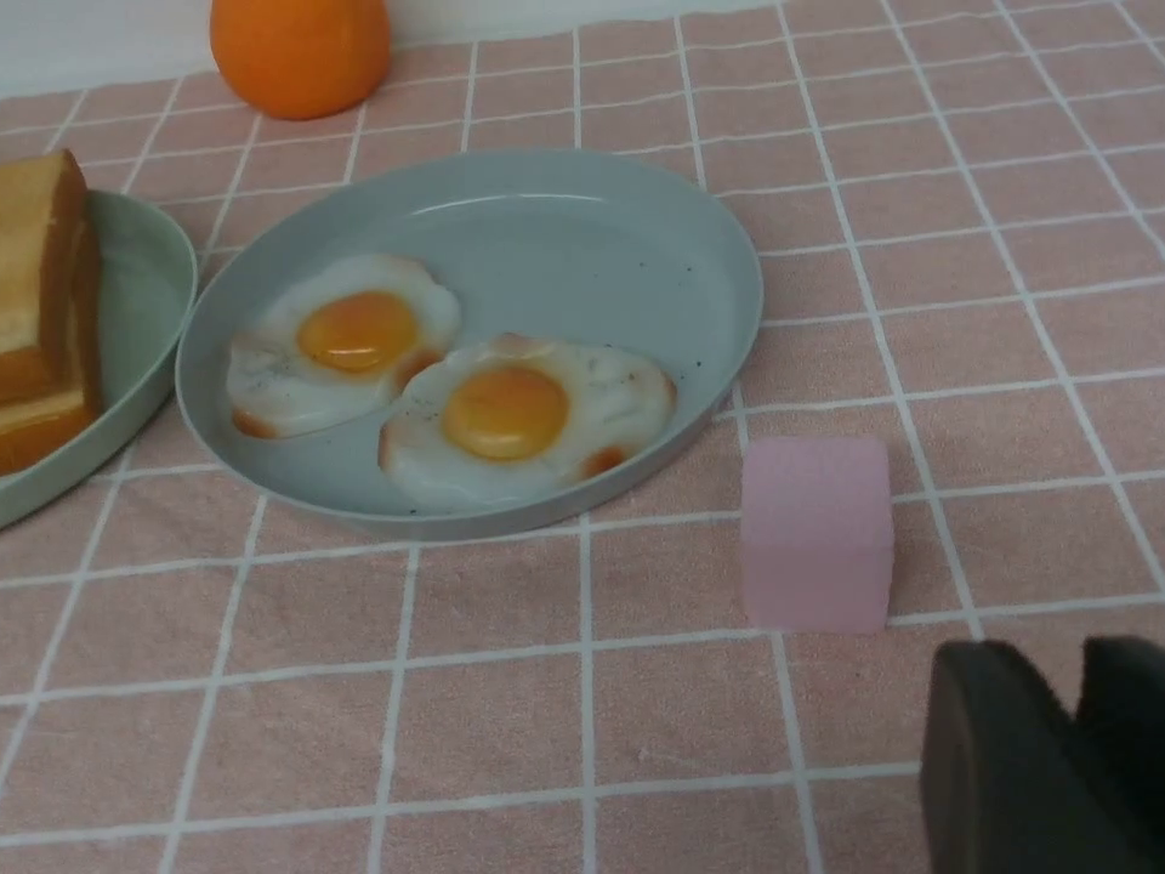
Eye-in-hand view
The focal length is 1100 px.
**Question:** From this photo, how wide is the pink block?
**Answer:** 1.4 inches.

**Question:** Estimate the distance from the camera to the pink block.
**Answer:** 10.1 inches.

